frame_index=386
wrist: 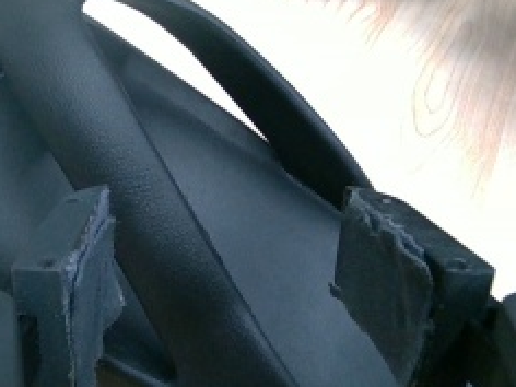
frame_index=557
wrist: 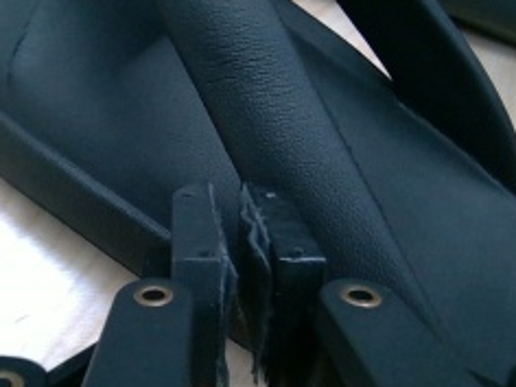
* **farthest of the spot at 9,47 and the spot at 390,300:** the spot at 9,47
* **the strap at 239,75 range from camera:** 0.091 meters
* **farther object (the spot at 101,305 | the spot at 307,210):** the spot at 101,305
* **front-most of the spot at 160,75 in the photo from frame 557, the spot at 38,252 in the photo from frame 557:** the spot at 38,252 in the photo from frame 557
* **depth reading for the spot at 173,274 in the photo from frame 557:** 0.075 meters
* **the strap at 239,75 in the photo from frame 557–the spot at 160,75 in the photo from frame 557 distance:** 0.066 meters
